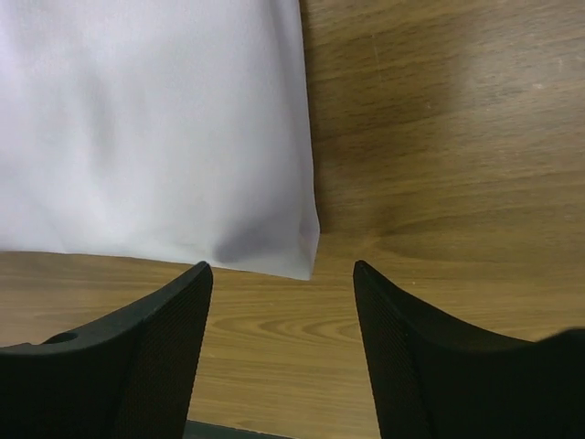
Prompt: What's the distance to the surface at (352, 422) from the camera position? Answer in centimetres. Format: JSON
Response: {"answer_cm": 29.2}

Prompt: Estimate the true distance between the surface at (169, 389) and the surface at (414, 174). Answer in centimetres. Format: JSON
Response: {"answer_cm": 10.9}

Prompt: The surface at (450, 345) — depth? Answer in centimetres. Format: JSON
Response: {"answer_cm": 6.5}

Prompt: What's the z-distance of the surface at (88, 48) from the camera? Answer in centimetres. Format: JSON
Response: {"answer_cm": 12.1}

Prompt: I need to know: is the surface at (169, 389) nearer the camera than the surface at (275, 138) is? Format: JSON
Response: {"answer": true}

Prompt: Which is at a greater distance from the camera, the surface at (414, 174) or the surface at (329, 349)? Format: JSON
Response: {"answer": "surface at (329, 349)"}

